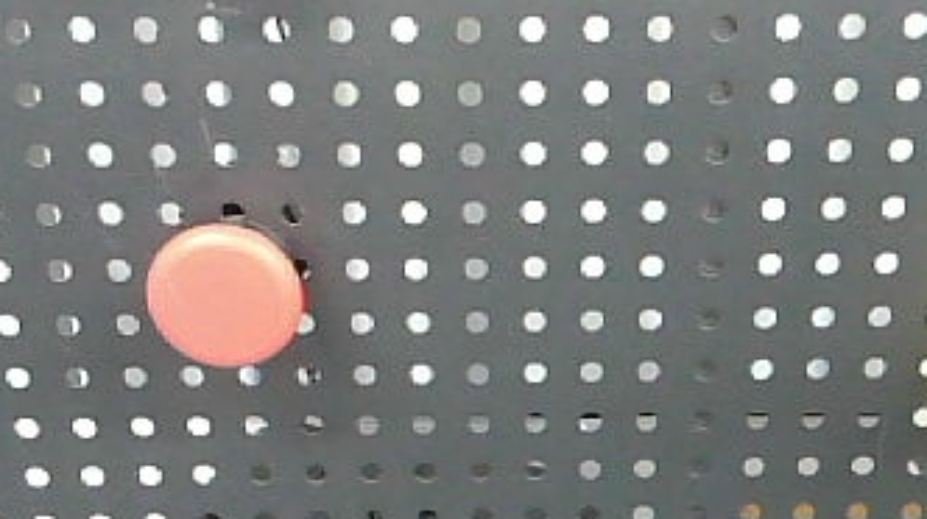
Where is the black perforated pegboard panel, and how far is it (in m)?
(649, 146), 0.353 m
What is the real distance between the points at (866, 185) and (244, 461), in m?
0.188
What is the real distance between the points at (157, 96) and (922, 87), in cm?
19.3
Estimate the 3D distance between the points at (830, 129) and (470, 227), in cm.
9.6
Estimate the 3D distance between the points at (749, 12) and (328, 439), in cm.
16.3
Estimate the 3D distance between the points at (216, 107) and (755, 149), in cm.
13.7
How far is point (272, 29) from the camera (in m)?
0.339
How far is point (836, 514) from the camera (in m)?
0.404
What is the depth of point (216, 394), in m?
0.382
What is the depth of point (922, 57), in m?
0.345
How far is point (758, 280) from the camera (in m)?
0.370
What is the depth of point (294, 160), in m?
0.352
